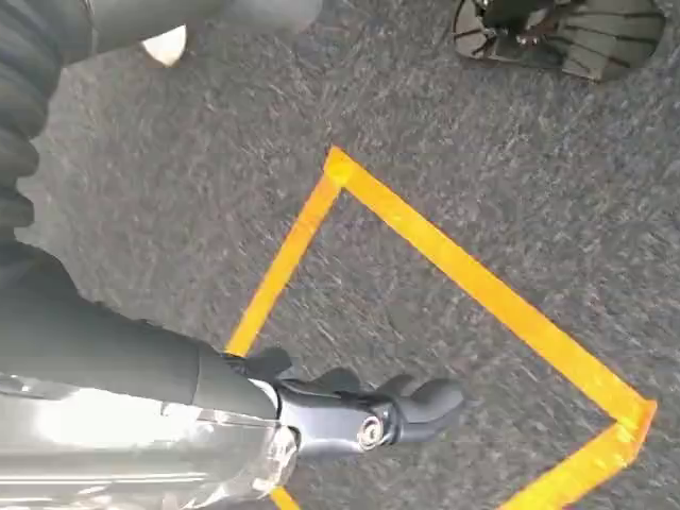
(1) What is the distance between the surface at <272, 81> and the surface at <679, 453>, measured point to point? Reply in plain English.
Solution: The distance is about 75.8 centimeters.
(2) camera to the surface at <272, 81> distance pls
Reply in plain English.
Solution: Around 74.3 centimeters.
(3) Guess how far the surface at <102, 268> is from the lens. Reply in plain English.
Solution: Roughly 104.6 centimeters from the viewpoint.
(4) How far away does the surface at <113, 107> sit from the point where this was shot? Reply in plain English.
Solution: It's roughly 97.3 centimeters from the lens.
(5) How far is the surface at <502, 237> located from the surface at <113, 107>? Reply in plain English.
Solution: It's about 83.9 centimeters.
